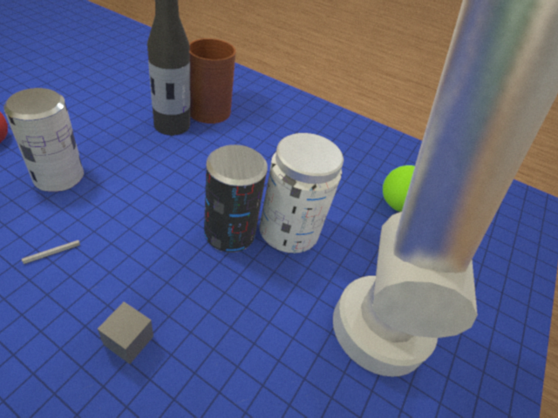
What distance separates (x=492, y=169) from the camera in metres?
0.246

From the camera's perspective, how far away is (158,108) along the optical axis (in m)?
0.591

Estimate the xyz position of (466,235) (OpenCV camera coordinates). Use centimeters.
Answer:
(13.0, 1.8, 28.7)

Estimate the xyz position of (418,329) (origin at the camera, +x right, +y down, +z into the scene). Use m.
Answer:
(0.120, 0.104, 0.351)

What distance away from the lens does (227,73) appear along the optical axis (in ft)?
2.007

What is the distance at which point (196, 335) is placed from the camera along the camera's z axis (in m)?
0.402

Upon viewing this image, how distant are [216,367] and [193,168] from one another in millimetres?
299

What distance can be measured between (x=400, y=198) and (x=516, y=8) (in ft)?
1.215

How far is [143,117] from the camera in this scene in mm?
645

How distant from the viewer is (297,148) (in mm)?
428

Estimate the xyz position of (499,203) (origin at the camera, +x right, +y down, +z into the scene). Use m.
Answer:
(0.145, -0.004, 0.274)

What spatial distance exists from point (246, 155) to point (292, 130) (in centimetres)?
27.9

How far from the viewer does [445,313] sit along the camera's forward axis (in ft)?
1.071

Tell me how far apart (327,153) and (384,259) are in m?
0.136

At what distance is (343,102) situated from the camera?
7.329ft

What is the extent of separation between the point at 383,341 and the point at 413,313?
2.95 inches

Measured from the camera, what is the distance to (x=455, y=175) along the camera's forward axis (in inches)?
10.04

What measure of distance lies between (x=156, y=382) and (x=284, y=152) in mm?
263
